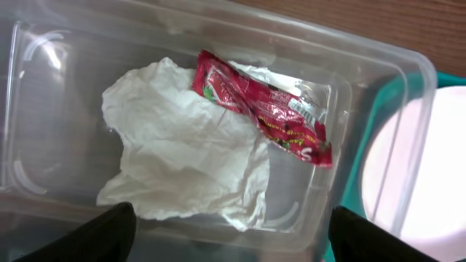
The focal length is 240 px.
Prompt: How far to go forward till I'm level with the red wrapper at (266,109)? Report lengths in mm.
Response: 123 millimeters

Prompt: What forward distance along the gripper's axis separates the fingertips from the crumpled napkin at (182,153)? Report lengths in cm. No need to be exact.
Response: 10 centimeters

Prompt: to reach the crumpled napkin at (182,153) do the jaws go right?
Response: no

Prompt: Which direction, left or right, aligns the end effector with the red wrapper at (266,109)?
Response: right

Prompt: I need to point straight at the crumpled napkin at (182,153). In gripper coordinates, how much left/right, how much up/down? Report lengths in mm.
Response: 42 millimeters to the left, 31 millimeters down

